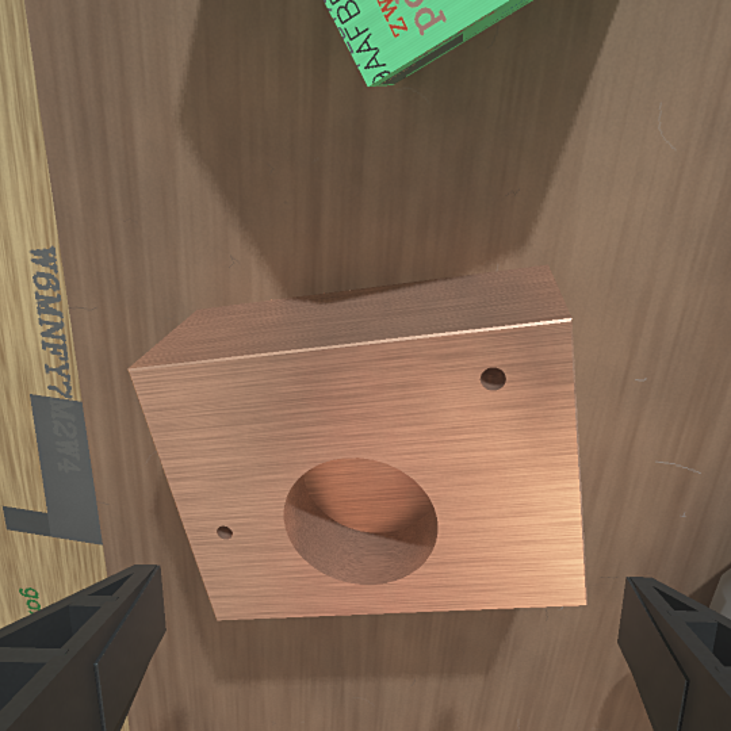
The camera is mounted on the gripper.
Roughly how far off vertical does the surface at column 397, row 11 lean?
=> Approximately 90°.
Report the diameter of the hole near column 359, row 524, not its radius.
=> Approximately 4.1 centimeters.
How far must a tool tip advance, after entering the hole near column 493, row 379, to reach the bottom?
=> Approximately 0.9 centimeters.
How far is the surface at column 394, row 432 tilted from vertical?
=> Approximately 90°.
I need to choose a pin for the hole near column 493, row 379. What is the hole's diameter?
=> Approximately 0.6 centimeters.
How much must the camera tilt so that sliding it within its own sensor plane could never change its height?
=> Approximately 25°.
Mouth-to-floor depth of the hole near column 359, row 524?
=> Approximately 2.2 centimeters.
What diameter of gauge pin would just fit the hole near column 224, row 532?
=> Approximately 0.4 centimeters.
